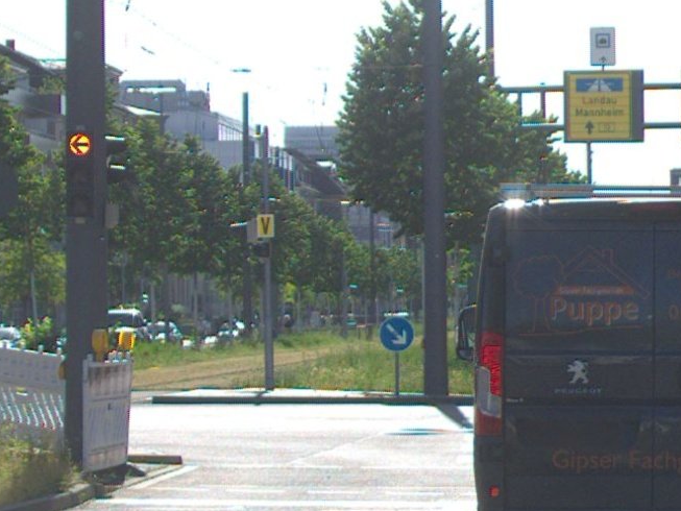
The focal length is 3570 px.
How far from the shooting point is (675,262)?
20059 millimetres

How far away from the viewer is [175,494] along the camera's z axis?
29.5 meters

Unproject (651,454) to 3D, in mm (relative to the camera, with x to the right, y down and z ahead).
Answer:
(1745, 1108, 19990)

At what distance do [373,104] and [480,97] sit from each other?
2.40 m

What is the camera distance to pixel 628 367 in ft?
65.7

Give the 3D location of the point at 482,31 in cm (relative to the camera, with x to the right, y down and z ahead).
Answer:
(274, -428, 6914)

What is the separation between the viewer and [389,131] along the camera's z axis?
228 feet

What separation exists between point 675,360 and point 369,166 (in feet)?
164

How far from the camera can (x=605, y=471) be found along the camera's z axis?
65.6ft

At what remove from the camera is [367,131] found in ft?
228

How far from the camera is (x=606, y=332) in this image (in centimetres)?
2003

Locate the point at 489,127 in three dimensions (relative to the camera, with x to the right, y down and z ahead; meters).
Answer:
(2.87, -2.45, 68.84)

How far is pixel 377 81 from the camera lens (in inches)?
2714

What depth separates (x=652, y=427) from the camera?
20.0 m
